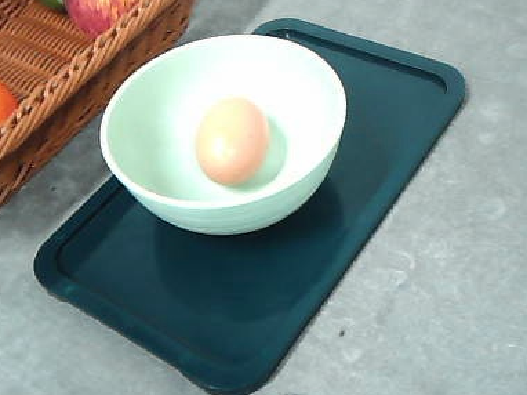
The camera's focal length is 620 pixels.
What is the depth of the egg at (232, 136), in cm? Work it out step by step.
True size ~ 5.3 cm
Edge pixels: (232, 98), (232, 184)
Apparent size = 184 - 98 = 86 px
Distance = focal length * true size / apparent size = 620 * 5.3 / 86 = 38.2 cm
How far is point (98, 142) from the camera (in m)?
0.429
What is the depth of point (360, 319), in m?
0.331
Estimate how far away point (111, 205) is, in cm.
39.0
